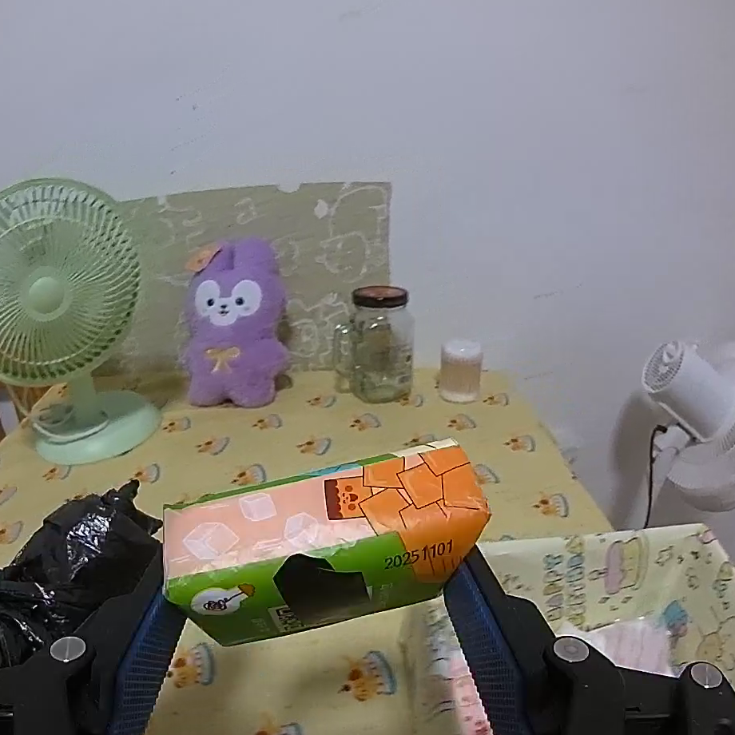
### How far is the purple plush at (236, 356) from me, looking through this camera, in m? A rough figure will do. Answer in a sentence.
In this image, the depth of the purple plush at (236, 356) is roughly 0.61 m.

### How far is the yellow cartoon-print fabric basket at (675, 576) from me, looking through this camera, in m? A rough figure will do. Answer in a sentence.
In this image, the depth of the yellow cartoon-print fabric basket at (675, 576) is roughly 0.25 m.

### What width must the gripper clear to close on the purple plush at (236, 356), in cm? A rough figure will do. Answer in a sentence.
A gripper closing on the purple plush at (236, 356) needs an opening of about 12 cm.

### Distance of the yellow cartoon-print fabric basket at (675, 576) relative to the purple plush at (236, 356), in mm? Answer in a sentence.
The yellow cartoon-print fabric basket at (675, 576) lies at a distance from the purple plush at (236, 356) of about 530 mm.

